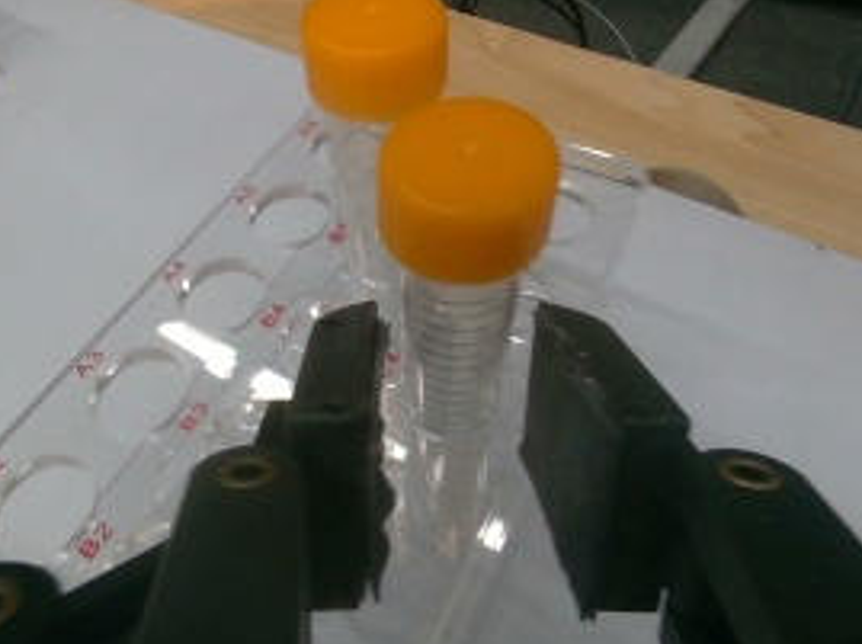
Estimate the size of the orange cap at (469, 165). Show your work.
Real span ≈ 1.9 cm
Edges: (469, 100), (469, 283)
Span in the image = 283 - 100 = 183 px
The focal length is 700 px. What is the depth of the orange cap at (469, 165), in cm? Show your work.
Depth = focal length × real span / span in the image = 700 × 1.9 / 183 = 7.3 cm
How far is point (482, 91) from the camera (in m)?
0.32
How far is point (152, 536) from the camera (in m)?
0.18
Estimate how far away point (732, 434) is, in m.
0.19
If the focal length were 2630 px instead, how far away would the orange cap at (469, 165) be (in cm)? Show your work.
Depth = focal length × real span / span in the image = 2630 × 1.9 / 183 = 27.3 cm
